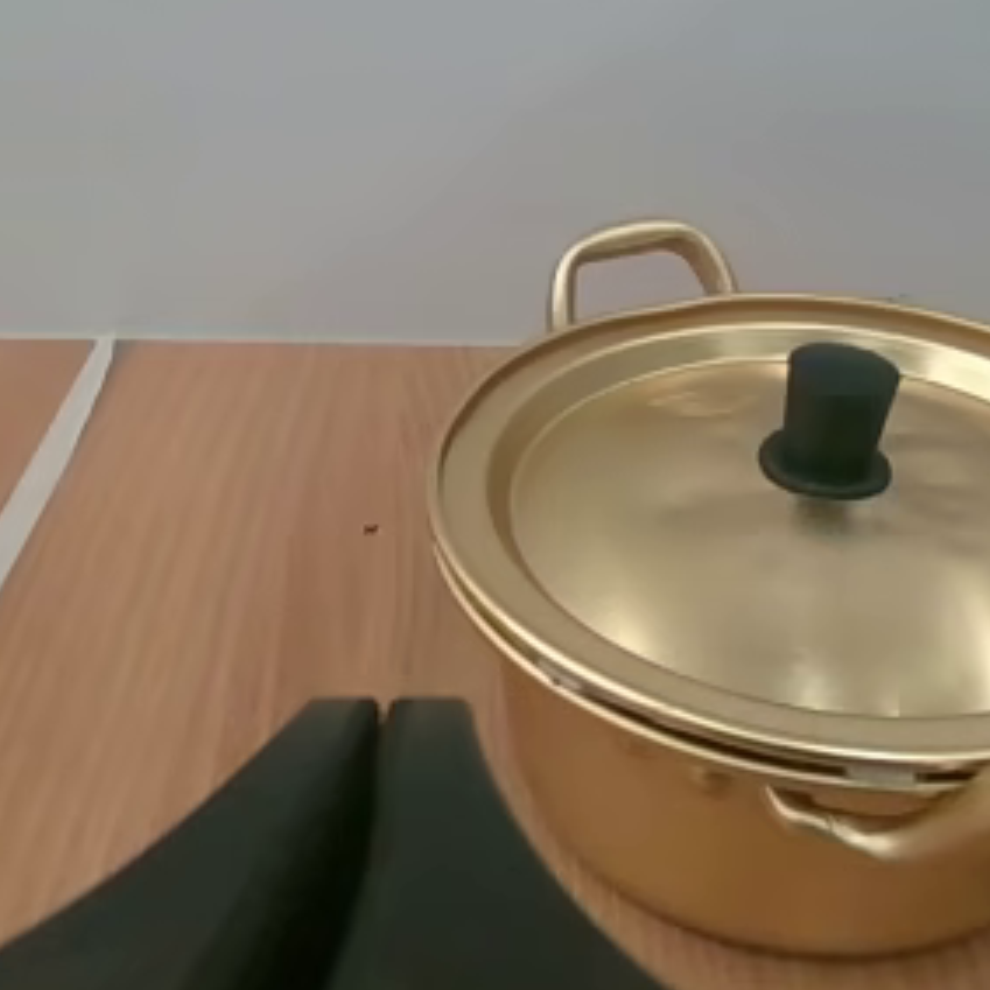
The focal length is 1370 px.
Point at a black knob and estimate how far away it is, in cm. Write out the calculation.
Location: (823, 456)
Endpoints: (822, 494), (838, 344)
Apparent span = sqrt((838 - 822)^2 + (494 - 344)^2) = 151 px
Physical span: about 3.0 cm
Distance from the camera = focal length * physical span / apparent span = 1370 * 3.0 / 151 = 27.2 cm
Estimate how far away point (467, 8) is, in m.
0.434
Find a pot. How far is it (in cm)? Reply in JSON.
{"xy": [862, 596], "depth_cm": 25.2}
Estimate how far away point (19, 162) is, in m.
0.461
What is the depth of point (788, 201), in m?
0.468
